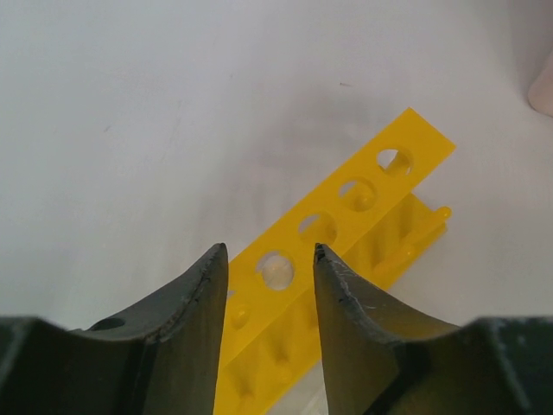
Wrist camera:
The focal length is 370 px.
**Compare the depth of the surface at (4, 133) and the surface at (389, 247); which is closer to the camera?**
The surface at (389, 247).

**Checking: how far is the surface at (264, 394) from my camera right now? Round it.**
Roughly 0.25 meters.

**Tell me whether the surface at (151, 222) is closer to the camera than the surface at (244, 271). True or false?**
False.

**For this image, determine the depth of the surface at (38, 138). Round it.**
Roughly 0.33 meters.

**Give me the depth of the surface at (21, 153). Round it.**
Roughly 0.33 meters.

